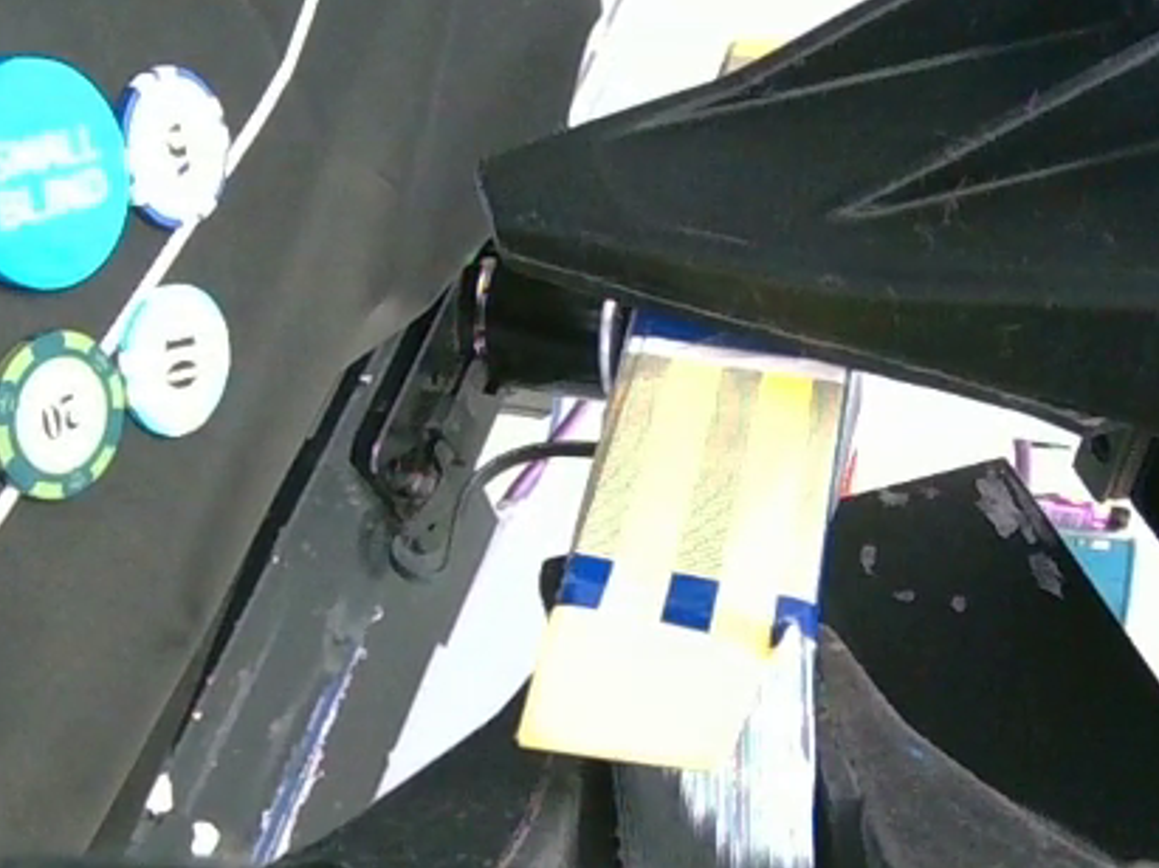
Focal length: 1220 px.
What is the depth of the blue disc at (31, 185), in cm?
26.4
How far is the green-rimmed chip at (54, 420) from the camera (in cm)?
28.9
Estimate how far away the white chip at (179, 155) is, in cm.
30.1
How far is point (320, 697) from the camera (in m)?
0.423
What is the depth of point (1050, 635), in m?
0.154
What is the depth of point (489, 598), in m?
0.547
